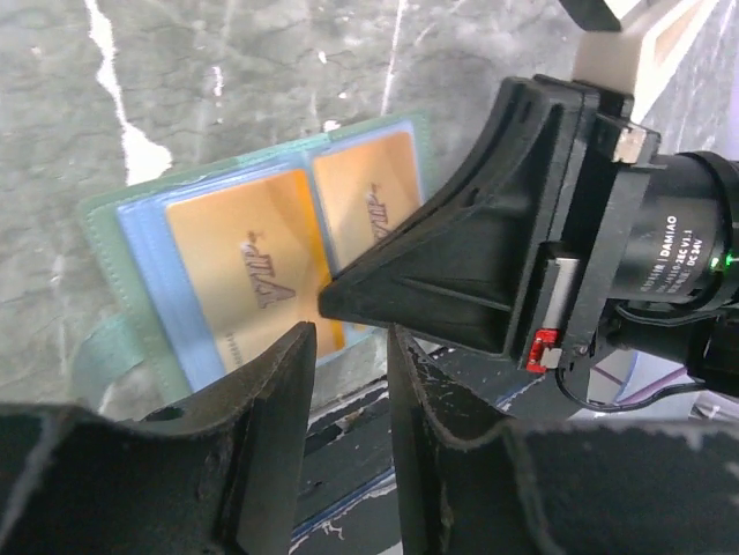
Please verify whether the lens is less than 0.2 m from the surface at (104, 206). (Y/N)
Y.

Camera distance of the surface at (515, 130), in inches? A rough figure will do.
6 in.

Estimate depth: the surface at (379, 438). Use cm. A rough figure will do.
26 cm.

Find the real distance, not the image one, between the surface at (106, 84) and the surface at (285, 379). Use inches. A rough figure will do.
5 in.

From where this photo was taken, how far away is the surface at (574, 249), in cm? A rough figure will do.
16 cm.

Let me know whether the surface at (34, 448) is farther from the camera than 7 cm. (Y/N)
N.

